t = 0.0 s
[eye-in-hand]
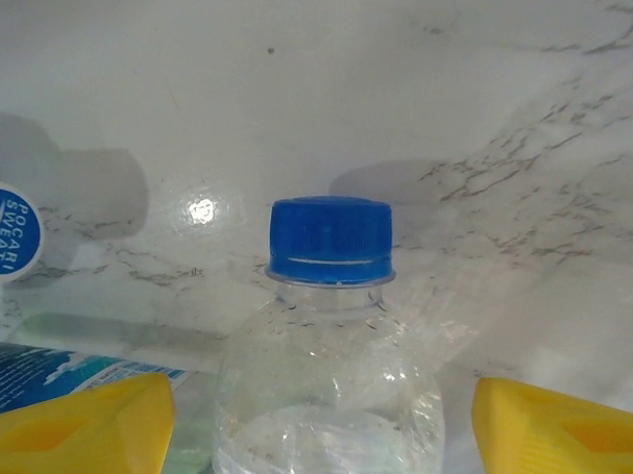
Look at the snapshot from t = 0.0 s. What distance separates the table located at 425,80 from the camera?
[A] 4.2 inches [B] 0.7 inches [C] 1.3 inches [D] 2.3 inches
[A]
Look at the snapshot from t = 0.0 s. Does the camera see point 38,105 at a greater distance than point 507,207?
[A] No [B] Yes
[B]
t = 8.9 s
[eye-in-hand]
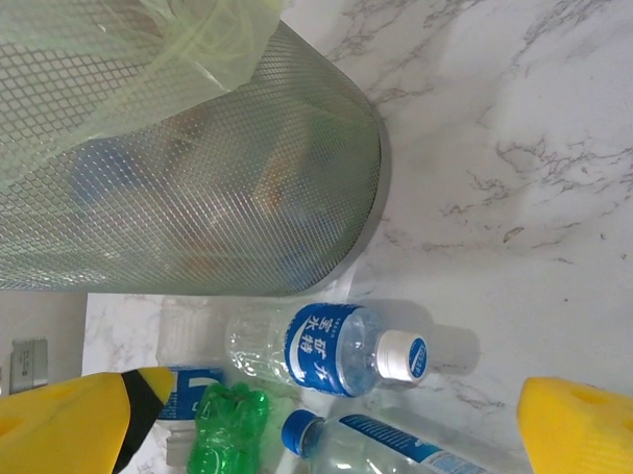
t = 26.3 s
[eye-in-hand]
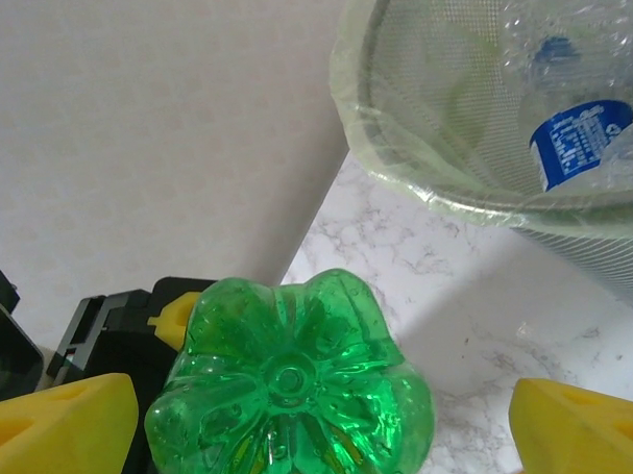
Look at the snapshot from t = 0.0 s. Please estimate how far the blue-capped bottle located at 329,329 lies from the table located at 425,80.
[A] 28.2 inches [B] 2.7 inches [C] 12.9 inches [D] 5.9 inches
[B]
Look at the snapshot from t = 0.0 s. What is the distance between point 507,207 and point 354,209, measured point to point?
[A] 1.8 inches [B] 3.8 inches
[A]
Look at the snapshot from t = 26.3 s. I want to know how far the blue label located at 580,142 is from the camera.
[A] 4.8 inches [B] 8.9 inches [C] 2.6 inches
[B]
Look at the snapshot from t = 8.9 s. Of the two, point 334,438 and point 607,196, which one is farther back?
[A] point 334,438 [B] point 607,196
[A]
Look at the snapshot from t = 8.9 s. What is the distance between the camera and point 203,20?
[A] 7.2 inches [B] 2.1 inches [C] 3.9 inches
[A]
